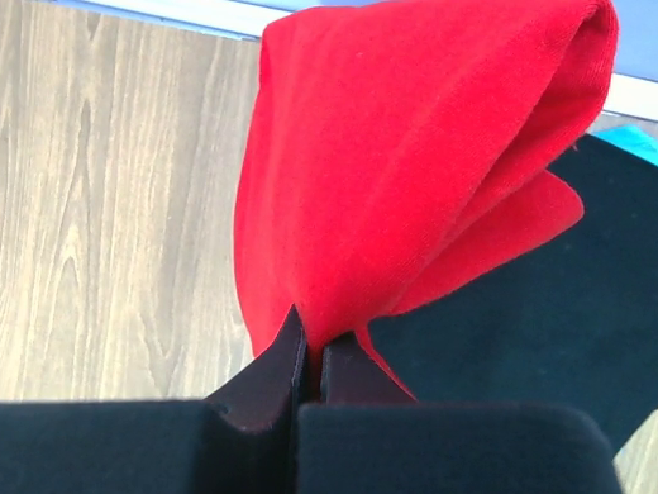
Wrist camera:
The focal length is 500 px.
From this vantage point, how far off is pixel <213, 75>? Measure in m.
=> 0.399 metres
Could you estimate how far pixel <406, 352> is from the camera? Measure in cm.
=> 35.3 centimetres
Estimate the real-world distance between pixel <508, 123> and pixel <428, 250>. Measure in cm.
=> 3.8 centimetres
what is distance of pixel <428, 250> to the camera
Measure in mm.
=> 123 millimetres
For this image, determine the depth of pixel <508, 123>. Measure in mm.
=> 125 millimetres
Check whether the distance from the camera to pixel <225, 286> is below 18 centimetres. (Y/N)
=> N
